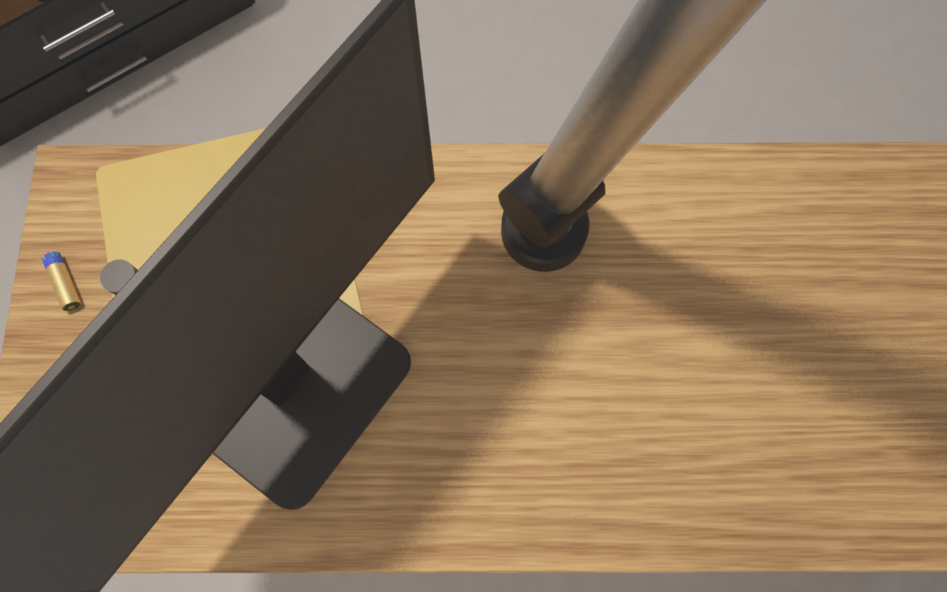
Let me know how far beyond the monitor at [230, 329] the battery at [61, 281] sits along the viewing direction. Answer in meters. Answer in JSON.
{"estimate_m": 0.294}
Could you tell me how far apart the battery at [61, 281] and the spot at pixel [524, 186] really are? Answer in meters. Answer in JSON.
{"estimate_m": 0.546}
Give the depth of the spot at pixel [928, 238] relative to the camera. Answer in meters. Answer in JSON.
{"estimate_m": 0.954}
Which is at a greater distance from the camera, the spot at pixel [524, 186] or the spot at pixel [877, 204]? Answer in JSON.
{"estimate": "spot at pixel [877, 204]"}
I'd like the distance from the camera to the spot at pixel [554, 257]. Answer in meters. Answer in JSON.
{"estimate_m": 0.911}
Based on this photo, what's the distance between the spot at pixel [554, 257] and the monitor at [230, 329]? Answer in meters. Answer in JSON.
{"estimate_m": 0.408}
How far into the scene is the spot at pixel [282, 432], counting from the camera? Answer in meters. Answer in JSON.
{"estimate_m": 0.877}
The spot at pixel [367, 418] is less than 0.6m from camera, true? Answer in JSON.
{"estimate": false}
